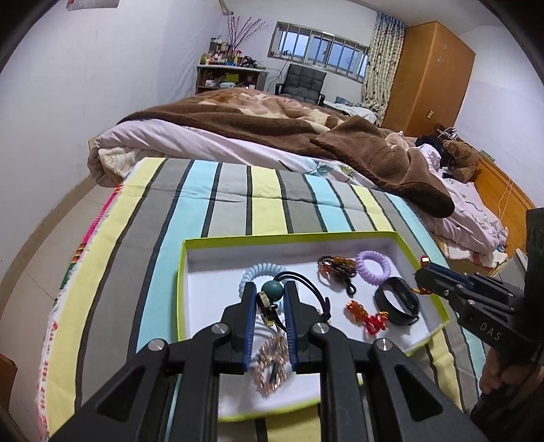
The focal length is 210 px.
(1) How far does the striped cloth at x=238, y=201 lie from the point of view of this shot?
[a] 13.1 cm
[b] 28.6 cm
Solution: [b]
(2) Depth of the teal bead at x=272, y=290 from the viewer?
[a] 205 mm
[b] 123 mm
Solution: [b]
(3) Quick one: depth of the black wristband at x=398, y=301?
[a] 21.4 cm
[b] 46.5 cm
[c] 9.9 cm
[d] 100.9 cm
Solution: [a]
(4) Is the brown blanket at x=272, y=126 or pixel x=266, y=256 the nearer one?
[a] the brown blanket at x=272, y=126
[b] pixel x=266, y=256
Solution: [b]
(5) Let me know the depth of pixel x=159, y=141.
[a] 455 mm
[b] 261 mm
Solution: [a]
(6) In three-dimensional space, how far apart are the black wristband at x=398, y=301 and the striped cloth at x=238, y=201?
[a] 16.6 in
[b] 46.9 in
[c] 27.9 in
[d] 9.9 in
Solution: [d]
